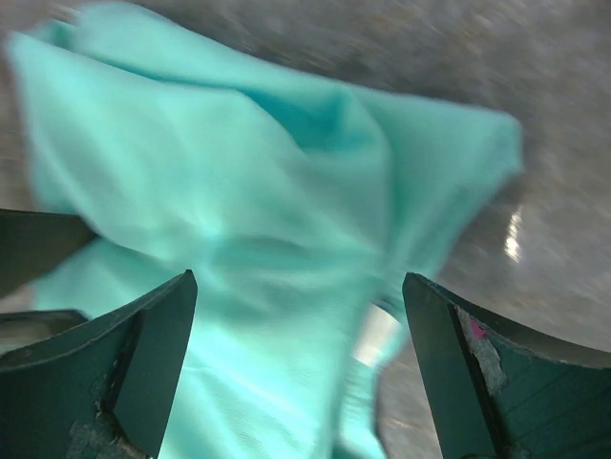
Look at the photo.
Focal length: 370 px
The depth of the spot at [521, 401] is 71 mm.
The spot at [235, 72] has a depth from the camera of 125 mm.
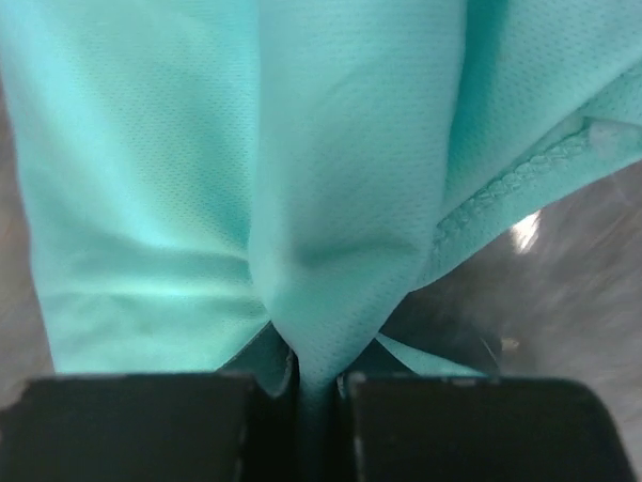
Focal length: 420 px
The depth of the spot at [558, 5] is 101 mm.
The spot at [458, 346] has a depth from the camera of 161 mm.
